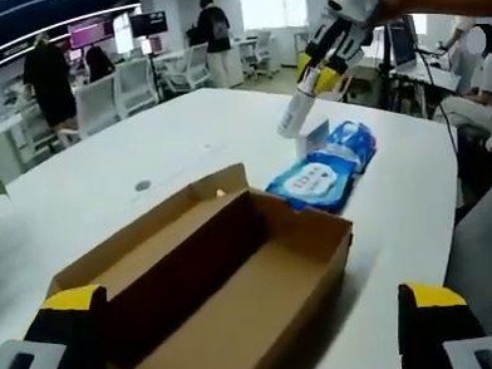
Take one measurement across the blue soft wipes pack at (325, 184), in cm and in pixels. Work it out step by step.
Physical size ≈ 12.1 cm
Edge pixels: (283, 174), (349, 190)
Apparent size = sqrt((349 - 283)^2 + (190 - 174)^2) = 68 px
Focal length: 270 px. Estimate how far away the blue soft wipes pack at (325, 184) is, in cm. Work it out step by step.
Distance from the camera = focal length * physical size / apparent size = 270 * 12.1 / 68 = 48.0 cm
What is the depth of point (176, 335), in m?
0.264
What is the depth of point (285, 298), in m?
0.302
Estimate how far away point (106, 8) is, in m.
5.039
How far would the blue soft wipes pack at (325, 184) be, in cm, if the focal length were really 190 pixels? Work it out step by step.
Distance from the camera = focal length * physical size / apparent size = 190 * 12.1 / 68 = 33.8 cm
